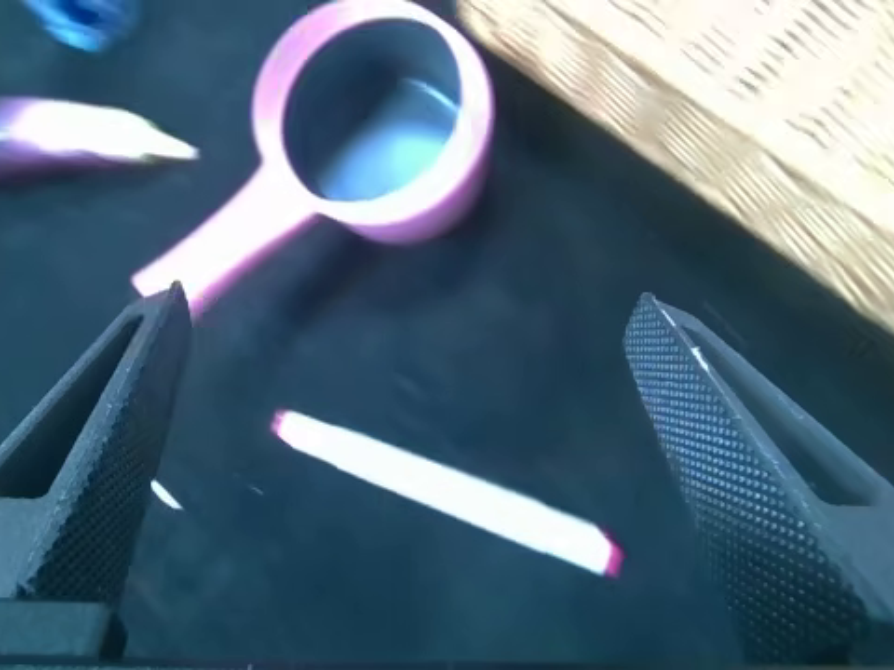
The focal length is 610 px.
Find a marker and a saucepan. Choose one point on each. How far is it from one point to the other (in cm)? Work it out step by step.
Marker: pixel (444, 488), depth ≈ 27.1 cm
Saucepan: pixel (377, 129), depth ≈ 29.0 cm
Gap across the image ≈ 17.0 cm
Depth gap = 29.0 − 27.1 = 1.9 cm
Straight-line distance = √(gap across the image² + depth gap²) = √(17.0² + 1.9²) = 17.1 cm
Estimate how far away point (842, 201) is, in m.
0.18
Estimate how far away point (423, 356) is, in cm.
27.7
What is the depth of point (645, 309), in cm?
11.8
